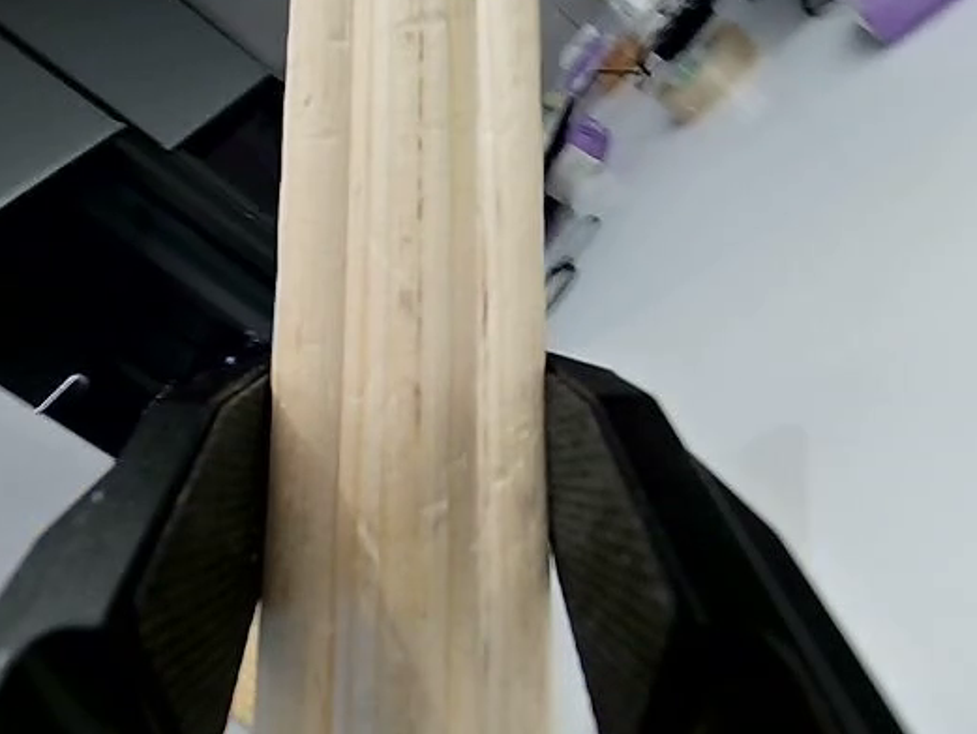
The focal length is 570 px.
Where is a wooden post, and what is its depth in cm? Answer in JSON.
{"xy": [404, 641], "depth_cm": 7.6}
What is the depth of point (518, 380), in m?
0.08
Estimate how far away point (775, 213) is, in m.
0.45
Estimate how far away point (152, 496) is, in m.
0.06
